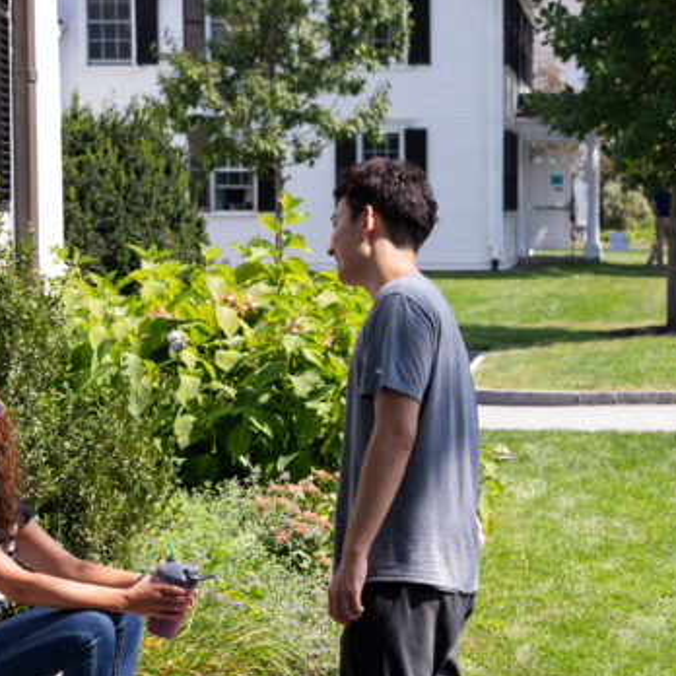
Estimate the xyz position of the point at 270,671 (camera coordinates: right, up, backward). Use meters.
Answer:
(-0.26, -1.29, -6.36)

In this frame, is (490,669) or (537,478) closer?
(490,669)

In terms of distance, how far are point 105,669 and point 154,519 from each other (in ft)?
6.63

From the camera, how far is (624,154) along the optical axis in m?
21.6

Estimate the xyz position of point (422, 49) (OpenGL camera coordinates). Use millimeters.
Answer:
(1789, 6149, -36065)

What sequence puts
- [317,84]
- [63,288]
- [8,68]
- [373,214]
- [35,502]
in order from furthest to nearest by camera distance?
[317,84], [8,68], [63,288], [35,502], [373,214]

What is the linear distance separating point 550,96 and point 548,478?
39.7 ft

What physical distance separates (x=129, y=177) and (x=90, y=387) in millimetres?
9347

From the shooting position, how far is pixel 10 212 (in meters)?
10.5

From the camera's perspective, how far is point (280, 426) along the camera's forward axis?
8.35 meters

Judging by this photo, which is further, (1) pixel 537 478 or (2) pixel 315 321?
(1) pixel 537 478

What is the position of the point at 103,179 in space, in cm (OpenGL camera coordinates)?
(-228, 154, -1615)

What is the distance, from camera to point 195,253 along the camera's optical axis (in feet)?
57.4

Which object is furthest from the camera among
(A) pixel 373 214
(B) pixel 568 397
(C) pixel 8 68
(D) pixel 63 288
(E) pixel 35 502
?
(B) pixel 568 397

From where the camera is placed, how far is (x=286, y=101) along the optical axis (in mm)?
29873

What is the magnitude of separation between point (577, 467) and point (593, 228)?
107ft

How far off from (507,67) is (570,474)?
27.1 meters

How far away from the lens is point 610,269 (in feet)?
116

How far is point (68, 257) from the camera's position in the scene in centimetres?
933

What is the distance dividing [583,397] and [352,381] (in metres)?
12.4

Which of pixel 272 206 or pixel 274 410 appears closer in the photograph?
pixel 274 410

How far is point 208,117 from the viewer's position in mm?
30308

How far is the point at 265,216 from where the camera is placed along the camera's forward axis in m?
8.98
